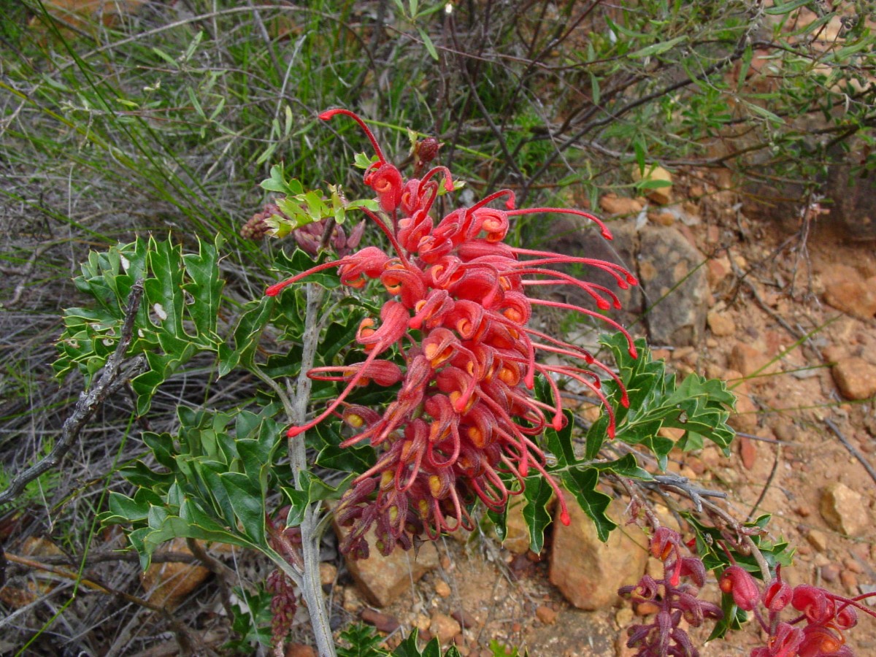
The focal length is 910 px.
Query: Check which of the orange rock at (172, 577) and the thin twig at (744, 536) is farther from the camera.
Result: The orange rock
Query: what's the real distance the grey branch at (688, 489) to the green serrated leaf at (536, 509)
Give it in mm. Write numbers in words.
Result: Fifty-four millimetres
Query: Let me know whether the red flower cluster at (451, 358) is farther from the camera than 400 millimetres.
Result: No
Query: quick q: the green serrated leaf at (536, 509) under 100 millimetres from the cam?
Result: No
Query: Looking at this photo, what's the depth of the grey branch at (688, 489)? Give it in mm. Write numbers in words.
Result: Three hundred twenty-three millimetres
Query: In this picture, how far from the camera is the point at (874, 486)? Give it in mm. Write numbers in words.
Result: Four hundred eighty-five millimetres
